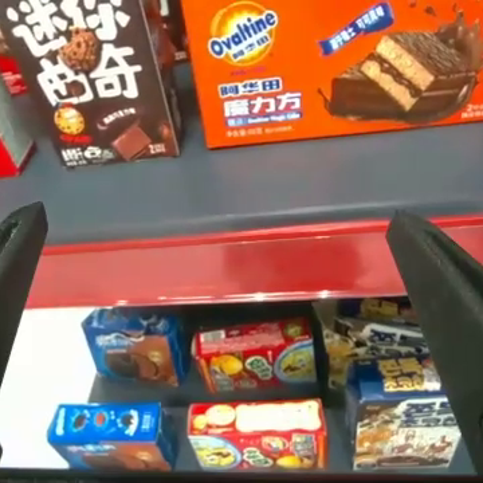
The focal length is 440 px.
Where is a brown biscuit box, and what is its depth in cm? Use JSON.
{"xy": [91, 47], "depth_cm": 25.8}
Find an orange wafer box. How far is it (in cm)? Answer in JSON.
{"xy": [318, 69], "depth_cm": 25.5}
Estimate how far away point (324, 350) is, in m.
0.585
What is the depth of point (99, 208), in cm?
28.8
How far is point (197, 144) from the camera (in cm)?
31.2
